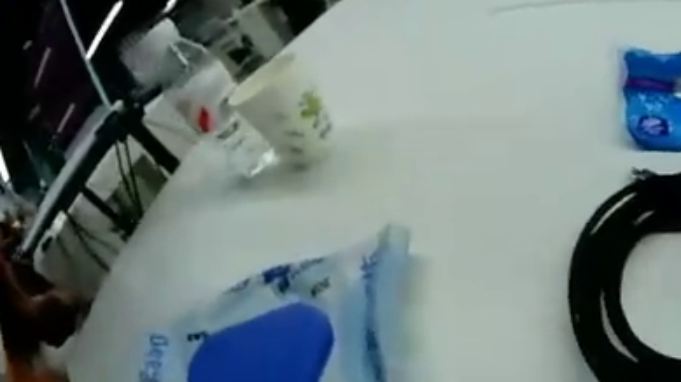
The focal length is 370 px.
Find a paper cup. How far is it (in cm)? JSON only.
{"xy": [279, 100], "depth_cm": 25.5}
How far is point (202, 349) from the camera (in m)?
0.209
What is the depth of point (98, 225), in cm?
123.5
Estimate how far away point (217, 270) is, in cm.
27.7
